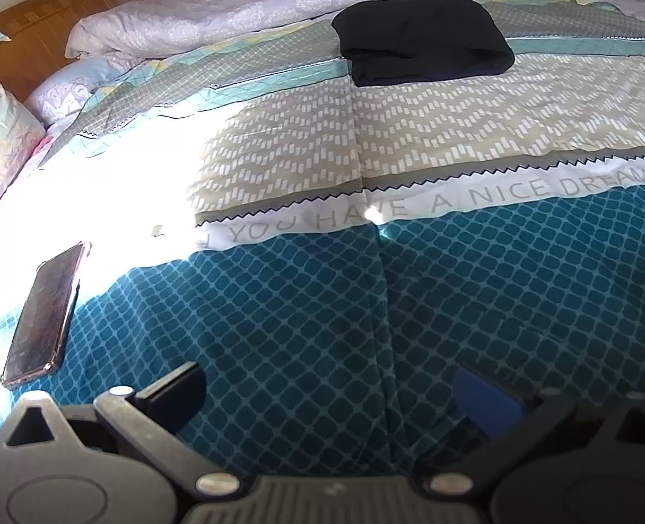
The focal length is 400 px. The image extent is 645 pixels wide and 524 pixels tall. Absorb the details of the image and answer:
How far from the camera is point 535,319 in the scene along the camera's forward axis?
7.19 inches

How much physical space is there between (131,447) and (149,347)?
6.82 inches

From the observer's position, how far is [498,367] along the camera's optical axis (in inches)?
6.57

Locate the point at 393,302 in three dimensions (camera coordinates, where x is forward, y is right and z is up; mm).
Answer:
(215, 39, -22)

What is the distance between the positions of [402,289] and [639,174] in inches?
9.07

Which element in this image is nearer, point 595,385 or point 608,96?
point 595,385

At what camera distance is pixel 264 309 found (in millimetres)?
235

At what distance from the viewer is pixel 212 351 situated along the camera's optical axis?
216 millimetres

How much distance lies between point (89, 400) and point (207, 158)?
289mm

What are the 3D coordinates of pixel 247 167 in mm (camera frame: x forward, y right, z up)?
(377, -74, 93)

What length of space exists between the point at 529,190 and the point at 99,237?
1.288 ft

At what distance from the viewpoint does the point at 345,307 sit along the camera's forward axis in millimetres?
221

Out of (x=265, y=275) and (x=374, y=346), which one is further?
(x=265, y=275)

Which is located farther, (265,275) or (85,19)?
(85,19)

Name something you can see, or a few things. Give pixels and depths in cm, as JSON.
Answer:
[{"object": "phone", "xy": [46, 316], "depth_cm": 28.3}, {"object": "bed", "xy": [511, 292], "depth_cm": 20.0}]

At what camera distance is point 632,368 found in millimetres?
143

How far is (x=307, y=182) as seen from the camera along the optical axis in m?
0.326

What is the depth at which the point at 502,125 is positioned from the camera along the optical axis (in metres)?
0.322
